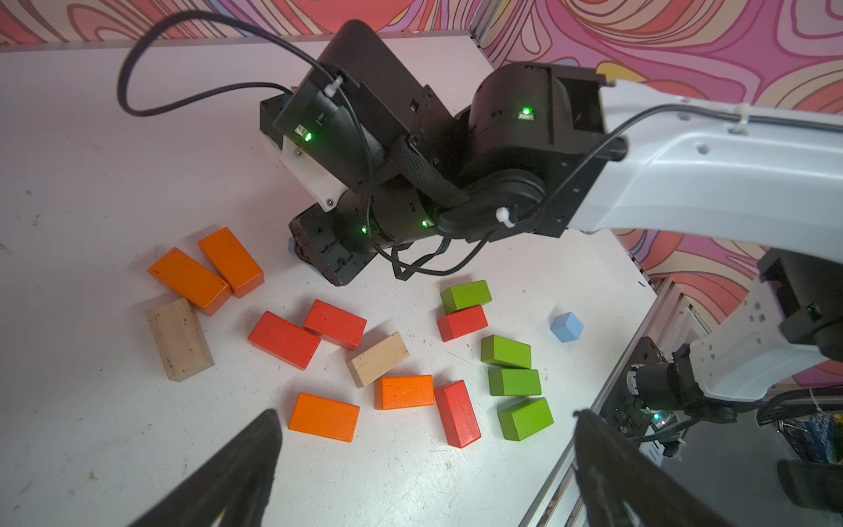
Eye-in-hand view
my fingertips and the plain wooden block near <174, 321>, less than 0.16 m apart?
no
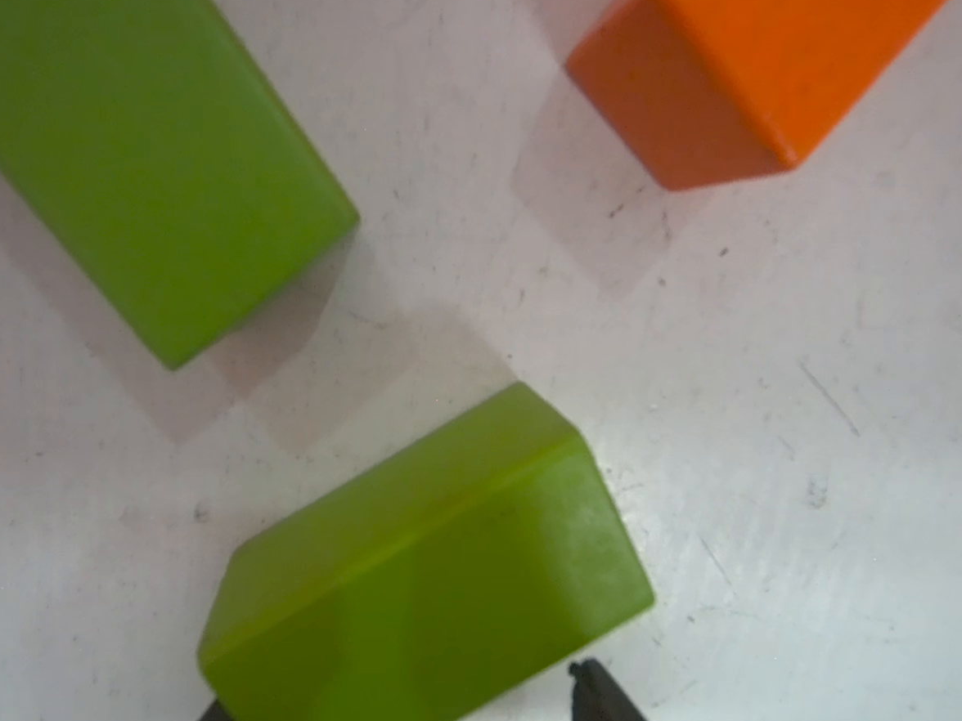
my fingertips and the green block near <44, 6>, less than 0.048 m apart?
no
